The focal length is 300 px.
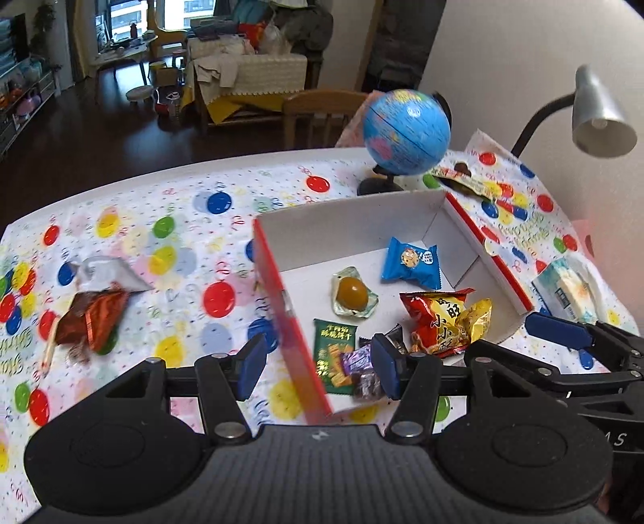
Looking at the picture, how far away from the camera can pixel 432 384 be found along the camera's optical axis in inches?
3.15

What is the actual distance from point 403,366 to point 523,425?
53 millimetres

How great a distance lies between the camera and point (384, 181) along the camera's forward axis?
0.540 m

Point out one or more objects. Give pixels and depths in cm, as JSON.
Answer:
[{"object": "wooden chair", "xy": [318, 102], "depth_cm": 77.6}]

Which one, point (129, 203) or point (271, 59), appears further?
point (271, 59)

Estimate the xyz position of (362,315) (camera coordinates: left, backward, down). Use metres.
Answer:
(-0.055, -0.372, 0.058)

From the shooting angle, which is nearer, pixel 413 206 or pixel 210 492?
pixel 210 492

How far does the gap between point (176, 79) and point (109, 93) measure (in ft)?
3.295

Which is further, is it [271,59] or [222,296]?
[271,59]

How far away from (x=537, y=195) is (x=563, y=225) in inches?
3.78

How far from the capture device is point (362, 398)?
0.313 m

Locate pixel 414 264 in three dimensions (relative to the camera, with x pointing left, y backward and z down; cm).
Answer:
(-13.1, -40.0, -0.6)

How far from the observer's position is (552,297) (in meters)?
0.421

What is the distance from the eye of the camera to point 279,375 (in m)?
0.319

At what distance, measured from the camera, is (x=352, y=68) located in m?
1.835

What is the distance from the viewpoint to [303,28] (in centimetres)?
145.9

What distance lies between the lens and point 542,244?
522 mm

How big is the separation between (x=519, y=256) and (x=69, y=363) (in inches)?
29.58
